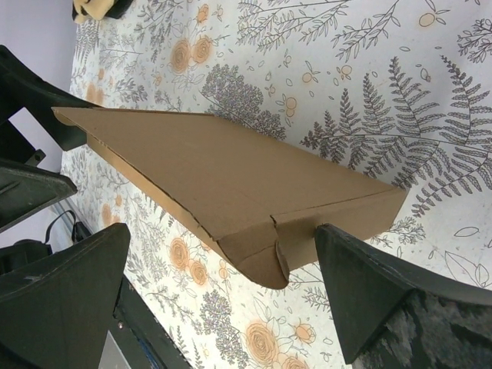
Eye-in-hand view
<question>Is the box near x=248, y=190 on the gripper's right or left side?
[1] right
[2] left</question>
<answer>1</answer>
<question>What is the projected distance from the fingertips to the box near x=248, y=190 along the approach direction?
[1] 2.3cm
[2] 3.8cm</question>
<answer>1</answer>
